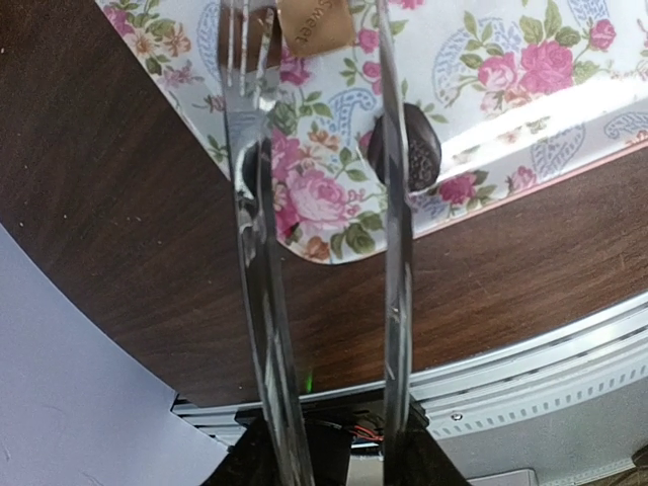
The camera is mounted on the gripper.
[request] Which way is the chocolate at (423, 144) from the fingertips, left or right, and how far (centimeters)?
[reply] right 3.2 centimeters
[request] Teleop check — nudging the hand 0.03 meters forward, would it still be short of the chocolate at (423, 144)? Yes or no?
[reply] yes
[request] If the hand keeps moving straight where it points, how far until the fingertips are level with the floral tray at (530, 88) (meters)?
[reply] around 0.063 meters
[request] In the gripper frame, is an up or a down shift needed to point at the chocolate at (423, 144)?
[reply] up
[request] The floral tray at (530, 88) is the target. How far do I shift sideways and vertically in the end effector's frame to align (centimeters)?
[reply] right 7.6 centimeters, up 10.1 centimeters
